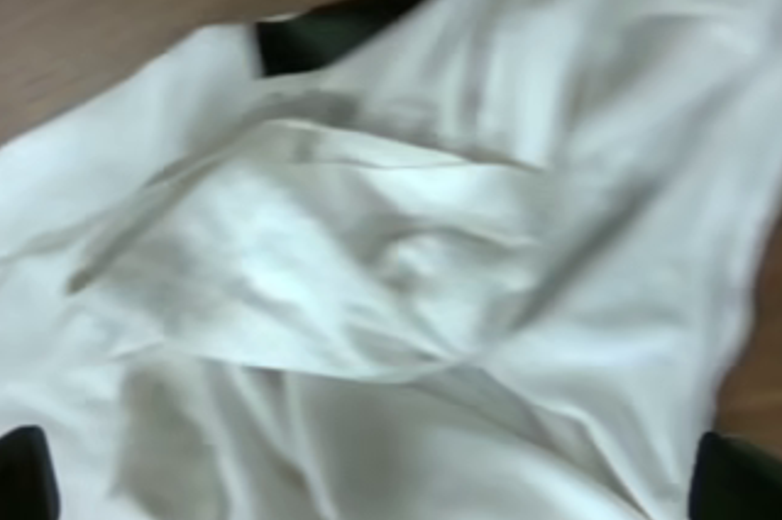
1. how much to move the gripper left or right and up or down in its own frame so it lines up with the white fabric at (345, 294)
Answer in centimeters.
left by 1.4 centimeters, then down by 5.9 centimeters
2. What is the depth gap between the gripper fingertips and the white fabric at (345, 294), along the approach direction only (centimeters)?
approximately 12.9 centimeters
